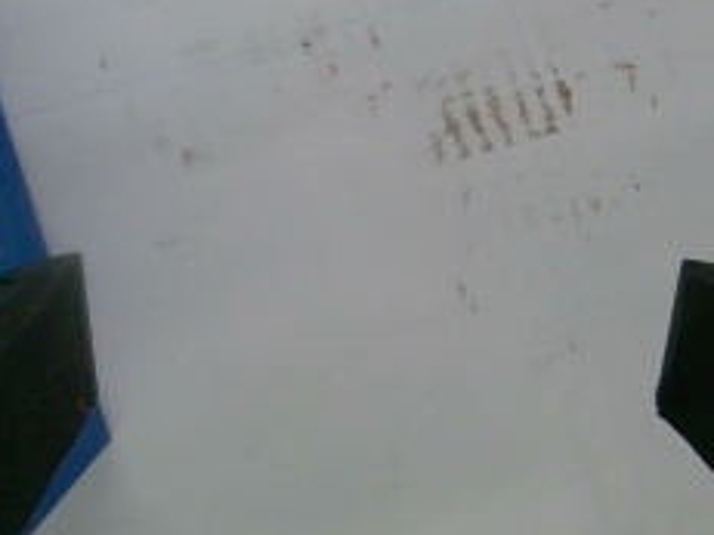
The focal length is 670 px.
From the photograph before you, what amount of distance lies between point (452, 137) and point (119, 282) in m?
0.17

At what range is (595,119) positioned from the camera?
0.33 meters

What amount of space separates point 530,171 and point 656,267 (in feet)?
0.26

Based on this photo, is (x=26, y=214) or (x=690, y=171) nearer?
(x=26, y=214)

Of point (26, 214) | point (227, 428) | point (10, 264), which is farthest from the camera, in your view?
point (227, 428)

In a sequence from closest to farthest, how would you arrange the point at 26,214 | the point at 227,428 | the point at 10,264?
the point at 10,264 → the point at 26,214 → the point at 227,428

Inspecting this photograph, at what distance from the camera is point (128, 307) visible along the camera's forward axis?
30.9cm

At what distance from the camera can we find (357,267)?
32.0cm

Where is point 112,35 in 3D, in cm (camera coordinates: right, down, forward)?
(-11.3, -10.7, 29.9)

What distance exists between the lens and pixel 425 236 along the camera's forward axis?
0.32 m

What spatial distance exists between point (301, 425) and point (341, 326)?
51 mm

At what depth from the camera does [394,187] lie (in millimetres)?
319

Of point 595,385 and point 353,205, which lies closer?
point 353,205

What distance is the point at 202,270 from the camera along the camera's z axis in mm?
312

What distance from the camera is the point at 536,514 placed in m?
0.34

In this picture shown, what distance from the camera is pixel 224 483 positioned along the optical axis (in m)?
0.32

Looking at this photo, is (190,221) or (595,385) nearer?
(190,221)

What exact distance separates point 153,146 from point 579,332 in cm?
22.3

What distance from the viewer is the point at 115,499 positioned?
0.32 metres

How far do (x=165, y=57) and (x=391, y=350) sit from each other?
174mm

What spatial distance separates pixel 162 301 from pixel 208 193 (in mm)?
55

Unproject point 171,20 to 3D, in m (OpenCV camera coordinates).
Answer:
(-0.086, -0.115, 0.301)

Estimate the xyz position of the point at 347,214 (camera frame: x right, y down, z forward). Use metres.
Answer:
(-0.005, -0.025, 0.318)
